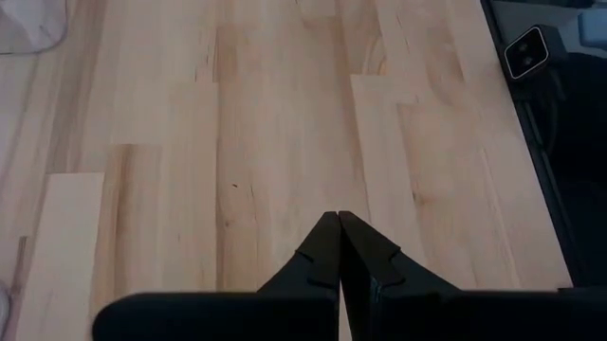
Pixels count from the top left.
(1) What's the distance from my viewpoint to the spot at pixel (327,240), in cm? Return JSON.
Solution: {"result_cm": 8.1}
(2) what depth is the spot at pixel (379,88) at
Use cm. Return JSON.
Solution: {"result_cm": 33.4}
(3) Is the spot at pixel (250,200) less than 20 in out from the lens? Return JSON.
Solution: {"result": true}
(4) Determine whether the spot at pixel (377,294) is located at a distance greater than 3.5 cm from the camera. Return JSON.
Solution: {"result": true}
